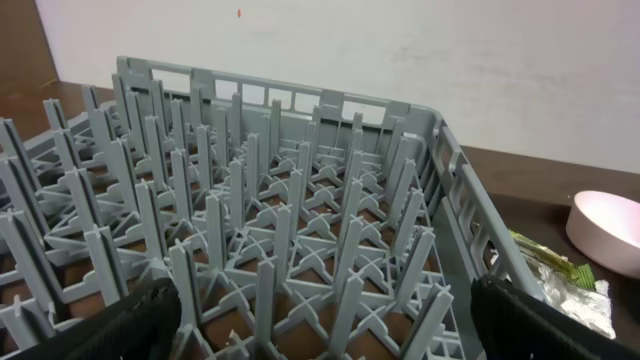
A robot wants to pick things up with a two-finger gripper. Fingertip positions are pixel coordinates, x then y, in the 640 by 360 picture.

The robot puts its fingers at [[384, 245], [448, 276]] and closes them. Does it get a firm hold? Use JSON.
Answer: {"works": true}

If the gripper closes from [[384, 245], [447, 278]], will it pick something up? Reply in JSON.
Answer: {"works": true}

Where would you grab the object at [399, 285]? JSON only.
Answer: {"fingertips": [[408, 241], [423, 278]]}

